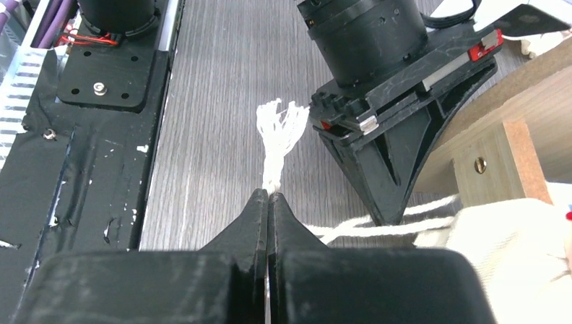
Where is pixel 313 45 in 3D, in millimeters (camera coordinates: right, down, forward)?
(29, -121, 328)

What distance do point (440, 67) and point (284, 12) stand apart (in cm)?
22.9

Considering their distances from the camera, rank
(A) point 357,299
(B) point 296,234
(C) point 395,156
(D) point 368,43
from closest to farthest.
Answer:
(A) point 357,299 < (B) point 296,234 < (D) point 368,43 < (C) point 395,156

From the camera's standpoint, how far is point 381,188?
19.6 cm

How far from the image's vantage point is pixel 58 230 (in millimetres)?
217

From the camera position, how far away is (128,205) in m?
0.23

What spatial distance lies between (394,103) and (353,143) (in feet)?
0.10

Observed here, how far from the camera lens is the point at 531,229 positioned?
0.461 ft

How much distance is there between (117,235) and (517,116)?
26.2 cm

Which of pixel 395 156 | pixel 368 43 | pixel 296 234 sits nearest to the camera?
pixel 296 234

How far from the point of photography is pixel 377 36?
15.8 cm

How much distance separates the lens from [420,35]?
0.543ft

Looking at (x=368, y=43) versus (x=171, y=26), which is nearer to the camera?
(x=368, y=43)

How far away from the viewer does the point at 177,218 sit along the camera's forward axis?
23.6 centimetres

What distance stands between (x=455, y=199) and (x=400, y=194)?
4.36 inches

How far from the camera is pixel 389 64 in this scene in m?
0.16

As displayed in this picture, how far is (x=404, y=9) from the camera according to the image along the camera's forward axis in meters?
0.16

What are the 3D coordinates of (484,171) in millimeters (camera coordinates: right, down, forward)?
(114, 5, 182)

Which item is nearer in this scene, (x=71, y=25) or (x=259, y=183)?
(x=259, y=183)

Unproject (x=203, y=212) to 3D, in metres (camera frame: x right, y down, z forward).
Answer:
(-0.065, 0.039, 0.241)

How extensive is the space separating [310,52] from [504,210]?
233mm

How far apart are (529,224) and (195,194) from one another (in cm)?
20.9
